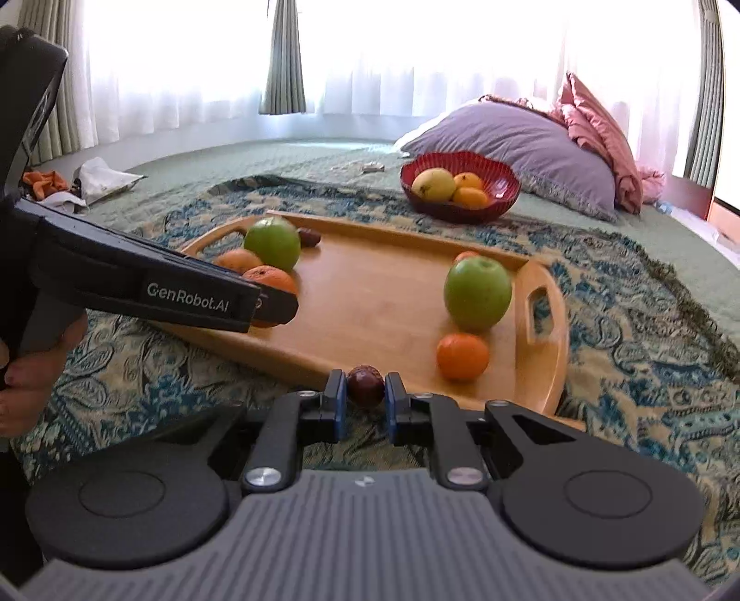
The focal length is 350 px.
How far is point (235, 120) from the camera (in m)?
1.506
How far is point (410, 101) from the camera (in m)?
1.515
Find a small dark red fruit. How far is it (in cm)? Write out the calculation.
Location: (365, 384)
Endpoints: (364, 365), (366, 408)
Apparent size = sqrt((366 - 364)**2 + (408 - 365)**2) = 43 px
True size ~ 1.7 cm
Distance from the camera = focal length * true size / apparent size = 350 * 1.7 / 43 = 13.8 cm
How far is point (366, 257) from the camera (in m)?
0.386
